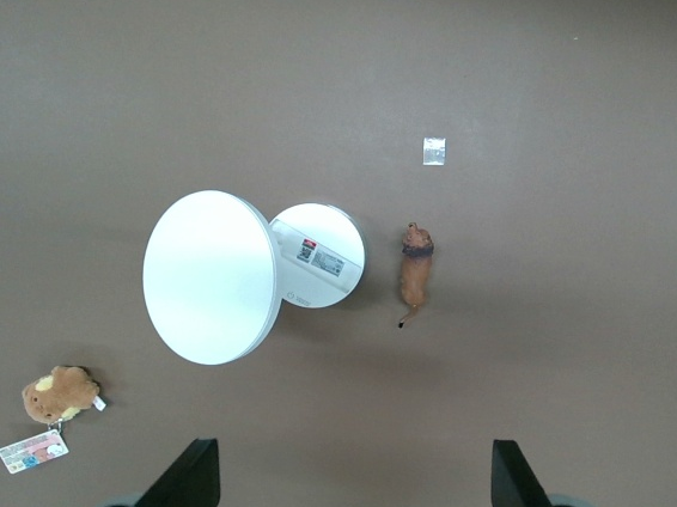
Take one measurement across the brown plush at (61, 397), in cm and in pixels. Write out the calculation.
Physical size ≈ 5.7 cm
Edges: (47, 375), (73, 415)
Size in pixels = sqrt((73 - 47)^2 + (415 - 375)^2) = 48 px
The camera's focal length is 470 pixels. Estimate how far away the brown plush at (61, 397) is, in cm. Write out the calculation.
Distance from the camera = focal length * physical size / size in pixels = 470 * 5.7 / 48 = 55.8 cm
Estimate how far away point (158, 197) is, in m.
0.541
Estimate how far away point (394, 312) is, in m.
0.558
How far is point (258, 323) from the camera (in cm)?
29.4
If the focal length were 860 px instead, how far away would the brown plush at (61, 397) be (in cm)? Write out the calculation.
Distance from the camera = focal length * physical size / size in pixels = 860 * 5.7 / 48 = 102.1 cm
